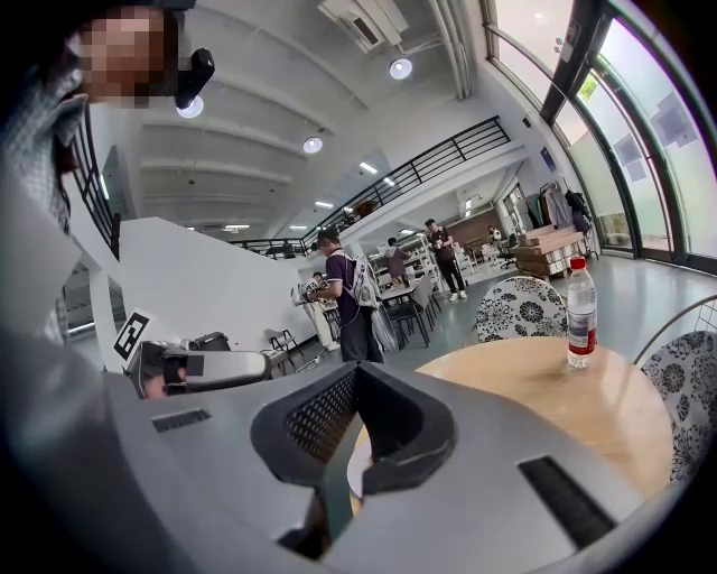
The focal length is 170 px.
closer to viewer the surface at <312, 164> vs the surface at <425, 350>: The surface at <425, 350>.
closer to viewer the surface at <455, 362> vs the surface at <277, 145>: The surface at <455, 362>.
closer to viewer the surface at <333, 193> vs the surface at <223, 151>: The surface at <223, 151>.
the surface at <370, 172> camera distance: 4.4 m.
